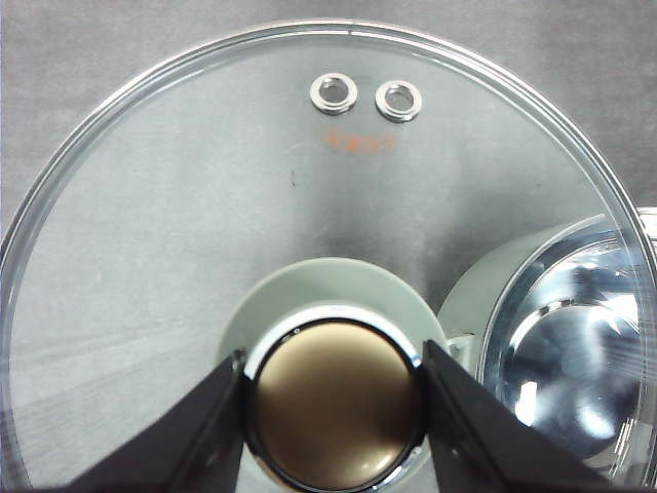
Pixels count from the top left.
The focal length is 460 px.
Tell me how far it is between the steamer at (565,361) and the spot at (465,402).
About 32.7 cm apart.
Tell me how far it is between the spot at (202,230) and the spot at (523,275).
About 27.9 cm apart.
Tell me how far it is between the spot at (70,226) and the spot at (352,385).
About 40.3 cm apart.
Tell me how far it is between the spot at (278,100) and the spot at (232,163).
About 7.9 cm apart.
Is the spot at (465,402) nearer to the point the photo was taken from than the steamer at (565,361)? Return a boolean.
True
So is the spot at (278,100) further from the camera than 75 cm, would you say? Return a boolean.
False
